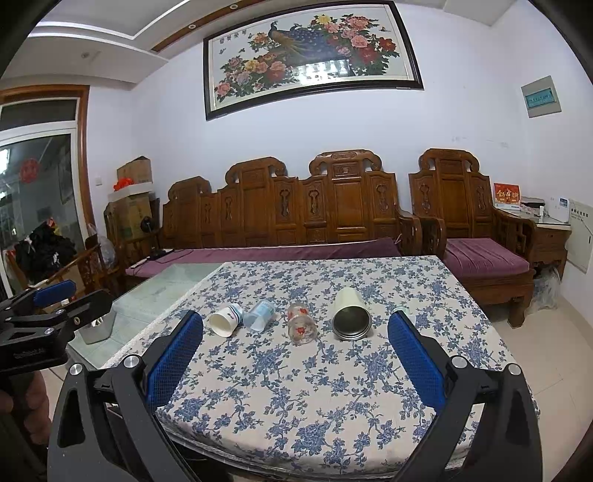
Which one is more distant from the lens: pixel column 416, row 207 or pixel column 325, row 412? Use a full sentence.

Between pixel column 325, row 412 and pixel column 416, row 207, the one that lies farther from the camera is pixel column 416, row 207.

What's the z-distance of pixel column 412, row 289 from the camera? Use a full sentence.

Relative to the camera, pixel column 412, row 289 sits at a depth of 64.2 centimeters.

Is a paper cup in the frame?

Yes

